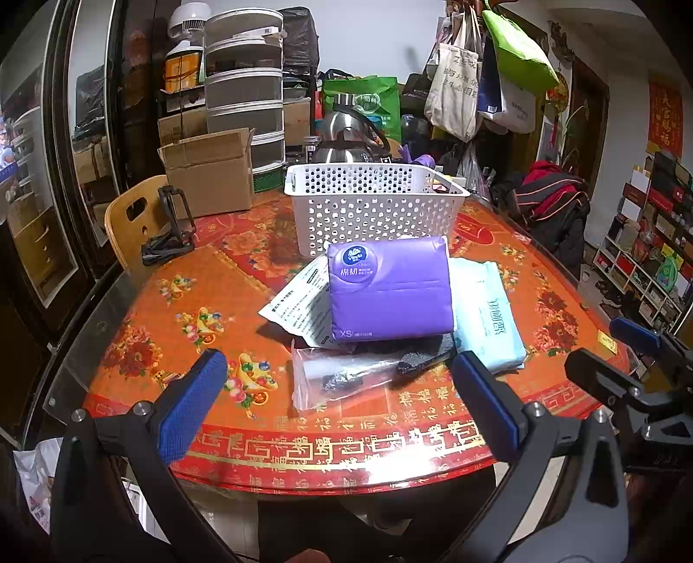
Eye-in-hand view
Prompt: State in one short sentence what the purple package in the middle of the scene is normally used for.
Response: It looks like a pack of tissues, which are normally used for wiping the face or hands.

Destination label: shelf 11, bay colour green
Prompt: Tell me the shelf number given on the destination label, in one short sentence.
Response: The destination label gives shelf 11.

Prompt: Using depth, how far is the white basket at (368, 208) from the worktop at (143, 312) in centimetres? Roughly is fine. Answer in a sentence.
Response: The distance of the white basket at (368, 208) from the worktop at (143, 312) is about 38 cm.

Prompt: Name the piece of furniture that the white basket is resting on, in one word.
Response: Table

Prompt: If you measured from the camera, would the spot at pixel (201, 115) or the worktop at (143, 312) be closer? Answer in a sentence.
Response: Of the worktop at (143, 312) and the spot at pixel (201, 115), the one nearer the lens is the worktop at (143, 312).

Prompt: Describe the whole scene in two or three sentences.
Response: A cluttered room is seen over dark gripper arms with blue pads, with a patterned orange and red cover on the surface in front. A purple package, a light blue package, a printed sheet and a clear plastic bag lie near a white perforated basket. Behind them are a cardboard box, stacked drawers, a metal kettle and several hanging bags.

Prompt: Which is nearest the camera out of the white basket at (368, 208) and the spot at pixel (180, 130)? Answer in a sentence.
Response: Between the white basket at (368, 208) and the spot at pixel (180, 130), the one that comes first in depth is the white basket at (368, 208).

